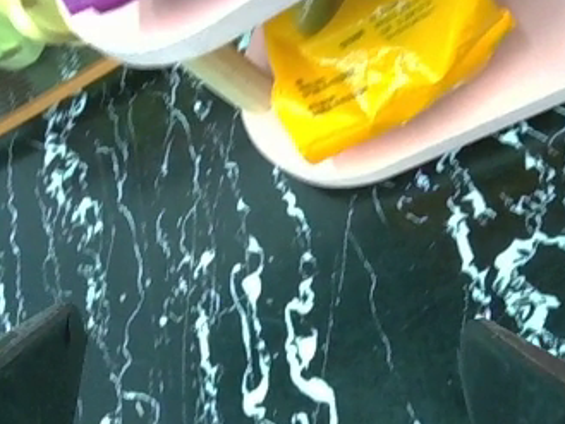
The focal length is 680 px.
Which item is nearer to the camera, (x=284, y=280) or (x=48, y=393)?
(x=48, y=393)

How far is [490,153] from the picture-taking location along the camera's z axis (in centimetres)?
39.7

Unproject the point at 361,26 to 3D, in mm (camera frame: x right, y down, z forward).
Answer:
(39, -93, 342)

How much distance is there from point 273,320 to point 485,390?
31.6cm

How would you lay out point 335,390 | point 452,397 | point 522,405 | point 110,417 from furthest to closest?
point 110,417, point 335,390, point 452,397, point 522,405

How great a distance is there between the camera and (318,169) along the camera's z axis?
0.426 m

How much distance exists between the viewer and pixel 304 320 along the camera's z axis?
1.403 feet

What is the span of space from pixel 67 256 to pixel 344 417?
294 mm

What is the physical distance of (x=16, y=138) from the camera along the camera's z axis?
2.184 feet

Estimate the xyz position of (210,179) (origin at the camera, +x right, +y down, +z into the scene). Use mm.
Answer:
(-54, -24, 509)

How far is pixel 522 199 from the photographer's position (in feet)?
1.241

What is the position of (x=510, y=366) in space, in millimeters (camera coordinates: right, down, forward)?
(39, 26, 114)

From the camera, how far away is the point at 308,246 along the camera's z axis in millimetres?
444

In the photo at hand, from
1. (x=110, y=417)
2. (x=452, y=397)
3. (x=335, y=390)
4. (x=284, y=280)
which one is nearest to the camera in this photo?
(x=452, y=397)

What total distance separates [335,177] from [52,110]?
0.349m

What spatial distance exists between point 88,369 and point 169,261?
108 mm

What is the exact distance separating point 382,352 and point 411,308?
1.24 inches

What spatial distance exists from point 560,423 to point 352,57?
0.275m

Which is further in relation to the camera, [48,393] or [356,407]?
[356,407]

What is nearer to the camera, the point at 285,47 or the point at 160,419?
the point at 285,47

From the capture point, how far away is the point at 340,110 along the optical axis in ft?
1.160

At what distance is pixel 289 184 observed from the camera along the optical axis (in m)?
0.468

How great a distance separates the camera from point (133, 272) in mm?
522
